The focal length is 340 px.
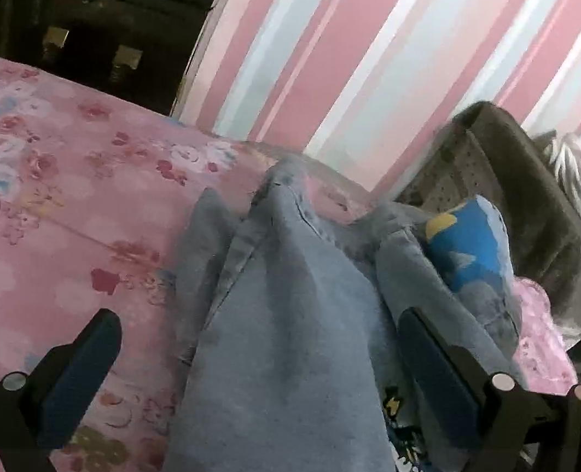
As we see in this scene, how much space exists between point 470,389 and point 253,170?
28.7 cm

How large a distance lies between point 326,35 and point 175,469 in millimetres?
776

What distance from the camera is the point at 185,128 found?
318 millimetres

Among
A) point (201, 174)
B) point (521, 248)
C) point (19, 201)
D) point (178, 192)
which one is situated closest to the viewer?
point (19, 201)

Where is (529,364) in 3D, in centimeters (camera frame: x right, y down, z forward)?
(32.6, 17.5, 34.6)

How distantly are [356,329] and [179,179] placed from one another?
0.183 metres

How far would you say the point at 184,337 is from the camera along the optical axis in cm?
17.3

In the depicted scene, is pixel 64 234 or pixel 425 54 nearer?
pixel 64 234

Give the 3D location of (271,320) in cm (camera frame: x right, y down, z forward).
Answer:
(-0.9, 4.1, 16.3)

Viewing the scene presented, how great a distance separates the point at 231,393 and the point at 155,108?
1.518ft

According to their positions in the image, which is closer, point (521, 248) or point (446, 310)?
point (446, 310)

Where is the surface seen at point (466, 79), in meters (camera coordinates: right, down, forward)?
(0.461, -0.388, 0.714)

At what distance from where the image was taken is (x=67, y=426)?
6.2cm

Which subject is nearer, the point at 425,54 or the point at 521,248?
the point at 521,248

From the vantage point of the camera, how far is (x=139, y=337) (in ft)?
0.538

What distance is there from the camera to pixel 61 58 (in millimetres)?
393

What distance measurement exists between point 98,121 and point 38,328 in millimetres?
203

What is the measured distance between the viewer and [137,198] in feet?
0.746

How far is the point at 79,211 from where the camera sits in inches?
7.57

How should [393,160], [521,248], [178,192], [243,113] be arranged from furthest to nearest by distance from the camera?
[393,160] → [243,113] → [521,248] → [178,192]

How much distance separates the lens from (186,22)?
36.7 centimetres

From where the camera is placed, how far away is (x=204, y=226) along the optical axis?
21.4cm

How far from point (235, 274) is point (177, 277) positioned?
0.141 feet
